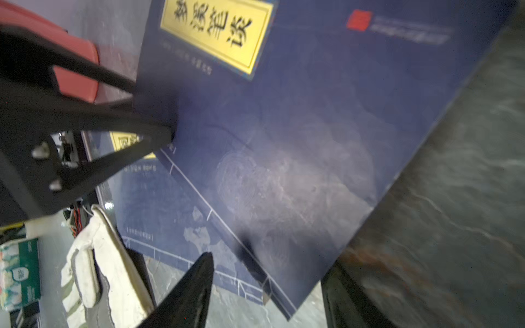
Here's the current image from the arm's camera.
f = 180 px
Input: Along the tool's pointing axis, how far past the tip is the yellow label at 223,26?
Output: 6.2 cm.
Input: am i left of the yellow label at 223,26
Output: No.
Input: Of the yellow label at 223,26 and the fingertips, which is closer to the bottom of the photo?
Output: The fingertips.
